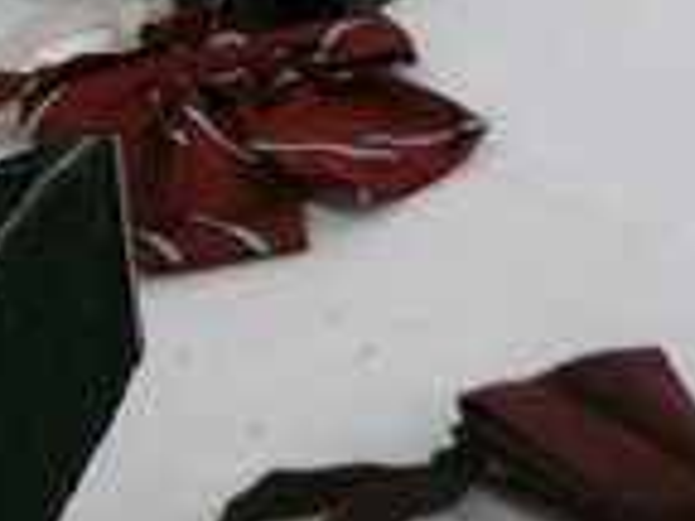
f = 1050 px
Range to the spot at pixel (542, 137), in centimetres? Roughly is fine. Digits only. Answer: 32
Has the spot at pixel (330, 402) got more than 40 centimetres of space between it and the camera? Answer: No.
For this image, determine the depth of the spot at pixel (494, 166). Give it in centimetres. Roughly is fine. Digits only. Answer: 31
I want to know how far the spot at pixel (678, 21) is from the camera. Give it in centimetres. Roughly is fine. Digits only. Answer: 36
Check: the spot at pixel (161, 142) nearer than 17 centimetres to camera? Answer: No.
